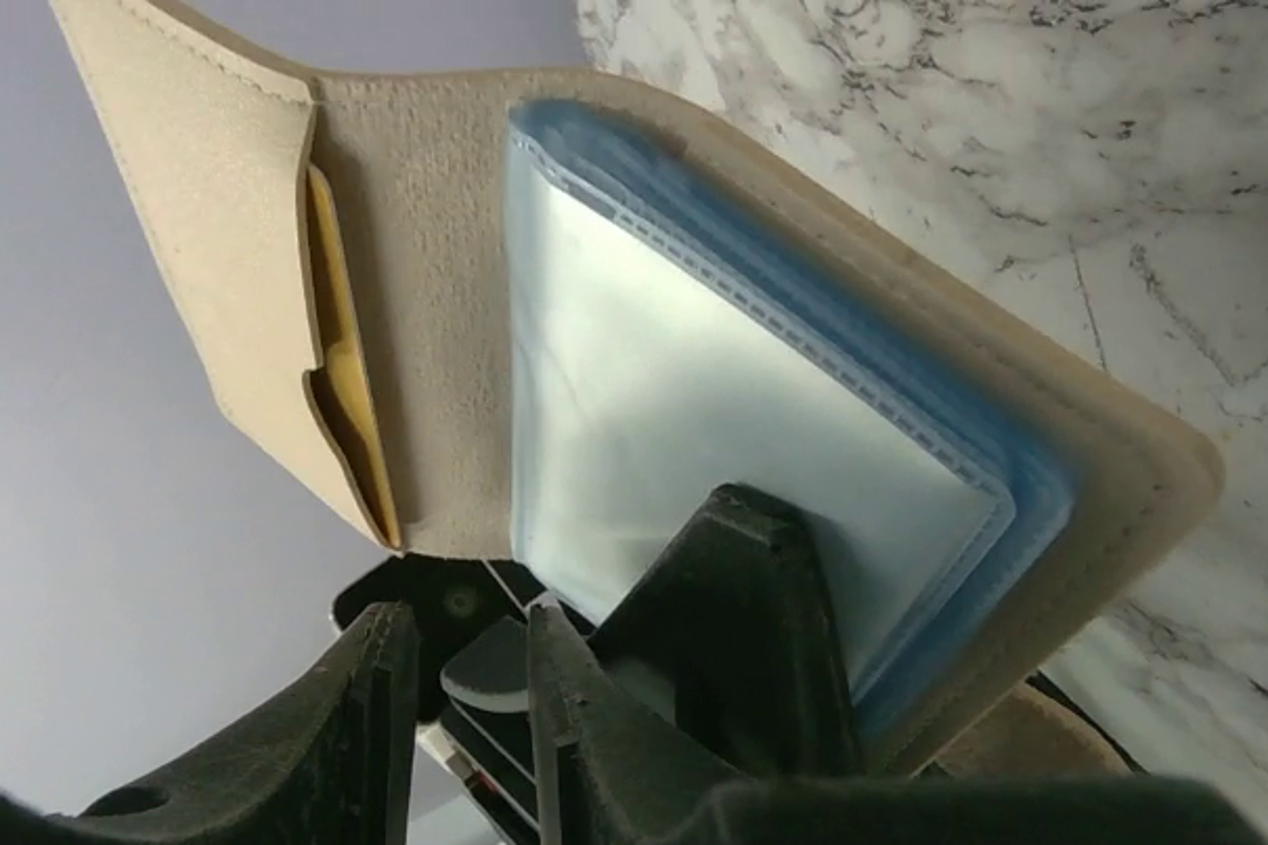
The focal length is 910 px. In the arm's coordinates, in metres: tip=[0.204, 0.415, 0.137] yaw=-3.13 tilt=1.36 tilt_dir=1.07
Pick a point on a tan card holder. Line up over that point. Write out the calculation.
Tan card holder: at (338, 294)
Spot straight below the gripper: (1219, 309)
Error right in the image ≈ -0.056 m
Error up in the image ≈ 0.007 m
Image right, in the arm's axes = (cos(yaw), sin(yaw)) = (cos(-3.13), sin(-3.13)) = (-1.000, -0.012)
Image up, in the arm's axes = (-sin(yaw), cos(yaw)) = (0.012, -1.000)
Move = error right * image right + error up * image up = -0.056 * (-1.000, -0.012) + 0.007 * (0.012, -1.000) = (0.056, -0.006) m
New position = tip + move = (0.204, 0.415) + (0.056, -0.006) = (0.260, 0.409) m
Distance to move = sqrt(0.056^2 + (-0.006)^2) = 0.056 m
Lined up already (within 0.02 m)? 0.056 >= 0.02, so no
